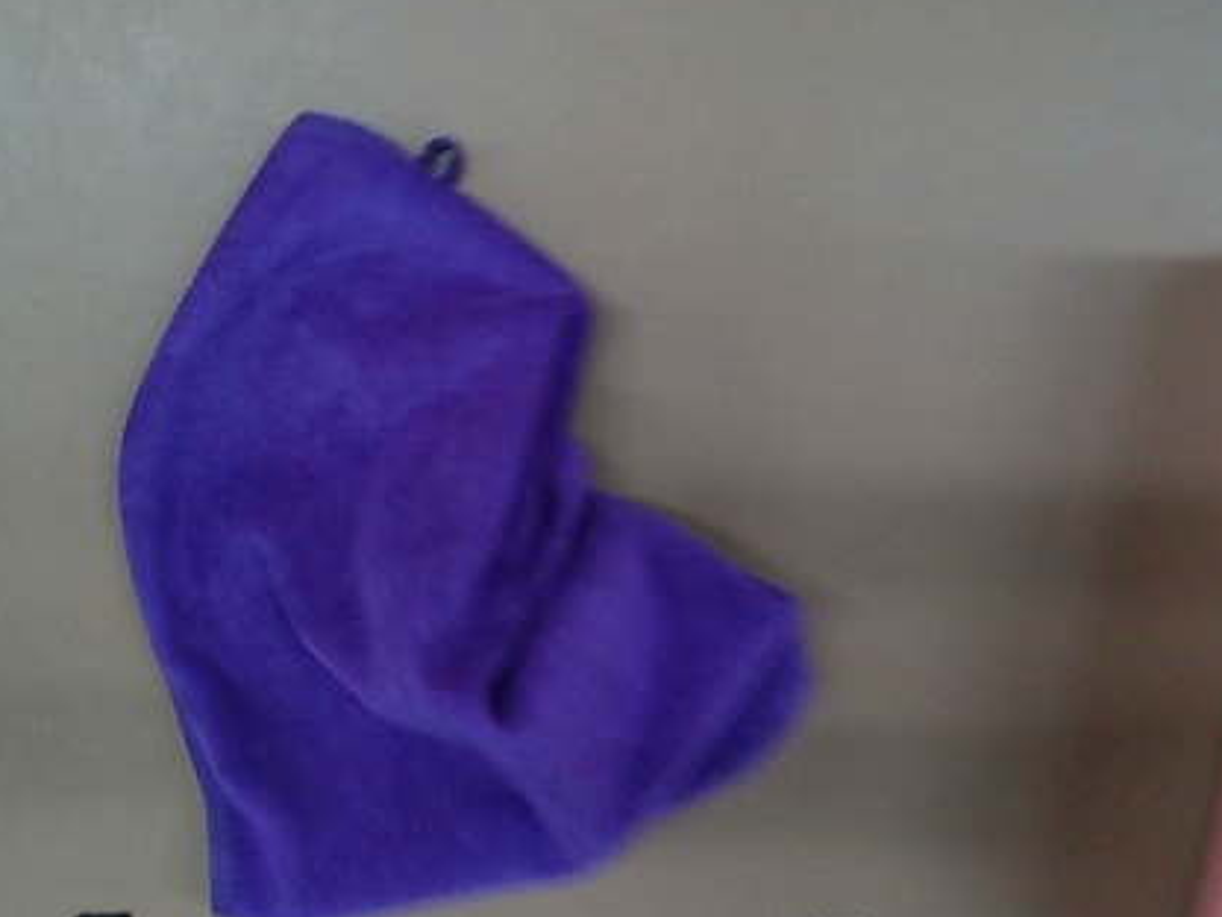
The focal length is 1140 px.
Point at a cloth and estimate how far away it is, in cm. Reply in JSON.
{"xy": [447, 659], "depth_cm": 27.8}
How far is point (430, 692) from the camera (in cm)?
27.6
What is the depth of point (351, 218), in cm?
30.2
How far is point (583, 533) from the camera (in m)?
0.309
